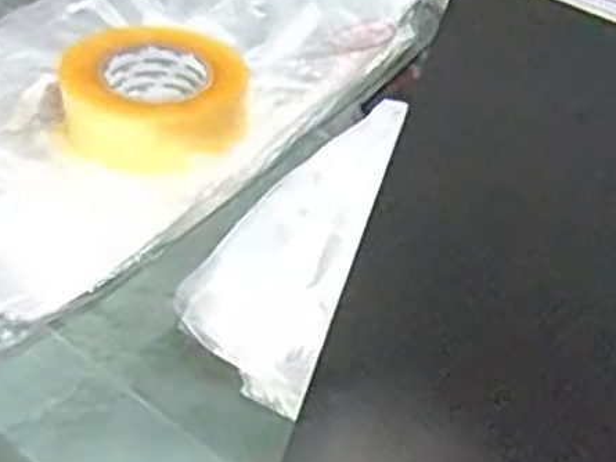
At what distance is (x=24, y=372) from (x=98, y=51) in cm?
27.1

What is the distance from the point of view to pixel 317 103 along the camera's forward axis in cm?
75.0

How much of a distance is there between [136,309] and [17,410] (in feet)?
0.32

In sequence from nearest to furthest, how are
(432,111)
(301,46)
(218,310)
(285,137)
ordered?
(432,111)
(218,310)
(285,137)
(301,46)

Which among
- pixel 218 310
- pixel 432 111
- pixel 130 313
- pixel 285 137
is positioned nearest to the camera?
pixel 432 111

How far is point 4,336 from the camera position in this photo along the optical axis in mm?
554

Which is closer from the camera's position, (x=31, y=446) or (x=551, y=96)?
(x=551, y=96)

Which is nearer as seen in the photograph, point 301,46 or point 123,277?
point 123,277

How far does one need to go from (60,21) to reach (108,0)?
5.4 centimetres

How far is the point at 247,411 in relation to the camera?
0.52m

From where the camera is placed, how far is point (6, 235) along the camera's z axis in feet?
2.00

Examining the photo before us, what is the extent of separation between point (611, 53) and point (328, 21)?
0.56 metres

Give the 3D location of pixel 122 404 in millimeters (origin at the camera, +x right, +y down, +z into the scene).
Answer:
(-108, 103, 535)

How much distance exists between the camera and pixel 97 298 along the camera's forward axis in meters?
0.59

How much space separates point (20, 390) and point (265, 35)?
1.354ft

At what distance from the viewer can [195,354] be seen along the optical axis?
56.0 centimetres

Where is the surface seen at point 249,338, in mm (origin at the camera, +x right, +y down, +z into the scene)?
(-32, 62, 512)

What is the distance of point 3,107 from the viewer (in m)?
0.70

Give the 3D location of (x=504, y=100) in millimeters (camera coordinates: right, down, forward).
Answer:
(71, -47, 317)

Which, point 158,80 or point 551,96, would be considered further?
point 158,80

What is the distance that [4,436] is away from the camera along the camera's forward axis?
527mm

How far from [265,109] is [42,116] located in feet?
0.54

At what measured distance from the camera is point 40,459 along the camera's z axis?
51.6 centimetres
